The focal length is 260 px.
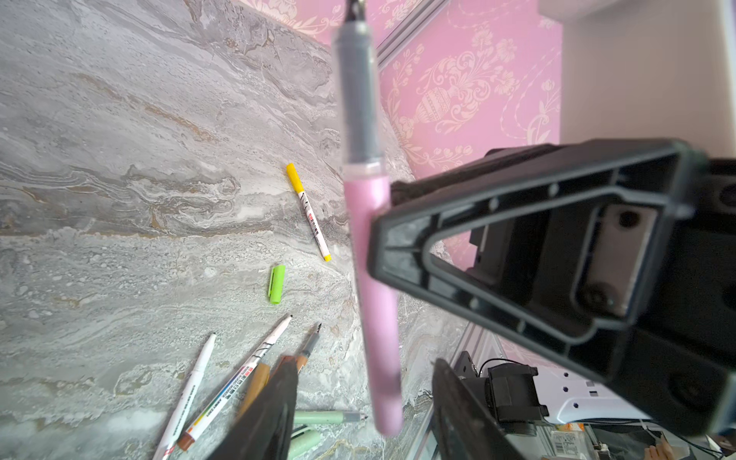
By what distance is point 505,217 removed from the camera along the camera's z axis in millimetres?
65

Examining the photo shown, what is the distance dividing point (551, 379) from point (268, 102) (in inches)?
22.51

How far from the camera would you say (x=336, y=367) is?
32.4cm

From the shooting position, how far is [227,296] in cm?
26.1

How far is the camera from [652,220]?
0.213 ft

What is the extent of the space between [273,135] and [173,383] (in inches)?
11.96

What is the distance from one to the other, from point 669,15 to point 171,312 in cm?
32.2

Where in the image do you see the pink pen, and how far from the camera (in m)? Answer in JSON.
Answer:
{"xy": [370, 283], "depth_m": 0.069}

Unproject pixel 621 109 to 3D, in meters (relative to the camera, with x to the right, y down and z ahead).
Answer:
(0.086, -0.037, 0.087)

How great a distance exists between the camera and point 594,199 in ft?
0.233

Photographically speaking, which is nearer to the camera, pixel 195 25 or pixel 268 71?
pixel 195 25

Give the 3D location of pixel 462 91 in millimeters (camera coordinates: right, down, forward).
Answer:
(255, -329, 676)

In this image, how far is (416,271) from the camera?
6.6cm

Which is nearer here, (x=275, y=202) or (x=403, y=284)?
(x=403, y=284)

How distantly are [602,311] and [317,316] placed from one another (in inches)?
11.77

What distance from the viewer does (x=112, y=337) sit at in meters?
0.193

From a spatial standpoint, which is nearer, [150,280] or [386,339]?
[386,339]

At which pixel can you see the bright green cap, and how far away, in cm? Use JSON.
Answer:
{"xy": [276, 284], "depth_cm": 29.5}

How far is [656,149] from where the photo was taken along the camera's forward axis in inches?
2.45
